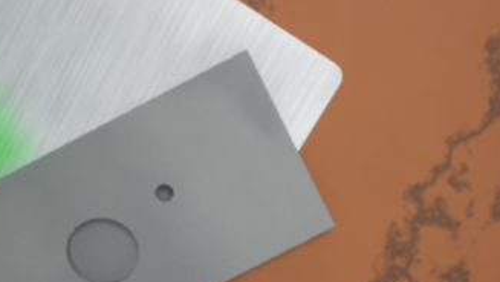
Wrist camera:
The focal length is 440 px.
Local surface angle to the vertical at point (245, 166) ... 90°
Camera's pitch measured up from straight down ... 7°
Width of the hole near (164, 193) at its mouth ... 1.1 centimetres
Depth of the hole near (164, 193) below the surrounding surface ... 0.7 centimetres
